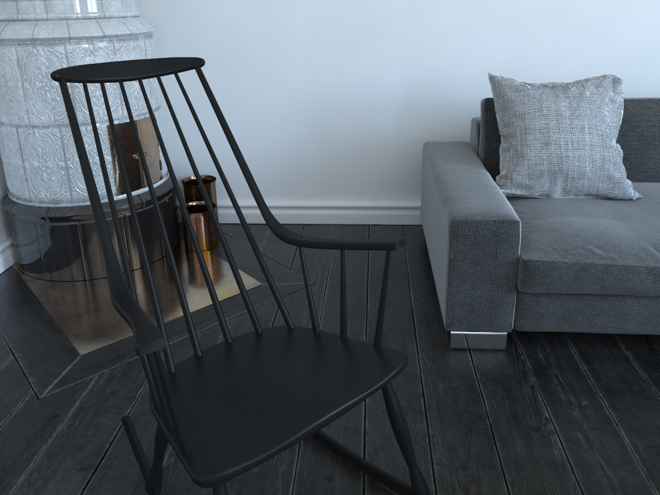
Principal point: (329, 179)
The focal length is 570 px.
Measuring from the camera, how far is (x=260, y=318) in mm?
2146

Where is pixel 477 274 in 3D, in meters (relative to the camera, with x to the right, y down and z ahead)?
(0.47, 0.30, 1.82)

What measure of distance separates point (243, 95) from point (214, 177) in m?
0.45

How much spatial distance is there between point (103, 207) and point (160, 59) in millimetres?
1138

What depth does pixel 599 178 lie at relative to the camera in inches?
84.2

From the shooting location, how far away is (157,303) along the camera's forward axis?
1.33 metres

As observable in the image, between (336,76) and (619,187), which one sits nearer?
(619,187)

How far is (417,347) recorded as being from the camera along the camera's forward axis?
6.39 feet

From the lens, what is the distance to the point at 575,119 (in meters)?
2.15

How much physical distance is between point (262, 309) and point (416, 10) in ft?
5.07

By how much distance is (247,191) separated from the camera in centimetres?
303

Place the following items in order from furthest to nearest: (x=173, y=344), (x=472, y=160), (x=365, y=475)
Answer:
(x=472, y=160) > (x=173, y=344) > (x=365, y=475)

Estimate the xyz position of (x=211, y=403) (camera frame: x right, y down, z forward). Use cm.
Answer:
(-24, 46, 116)

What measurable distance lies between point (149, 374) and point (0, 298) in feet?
5.07

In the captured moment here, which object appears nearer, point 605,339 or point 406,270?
point 605,339

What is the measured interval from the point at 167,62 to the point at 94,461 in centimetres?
106

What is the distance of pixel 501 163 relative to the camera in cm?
225

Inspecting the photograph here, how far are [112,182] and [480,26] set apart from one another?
1818 millimetres

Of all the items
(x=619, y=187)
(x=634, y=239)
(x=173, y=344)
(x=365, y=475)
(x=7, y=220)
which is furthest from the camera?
(x=7, y=220)

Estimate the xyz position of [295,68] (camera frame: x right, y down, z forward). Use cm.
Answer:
(-17, -55, 281)

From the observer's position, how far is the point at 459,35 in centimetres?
271

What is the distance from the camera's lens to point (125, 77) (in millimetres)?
1433
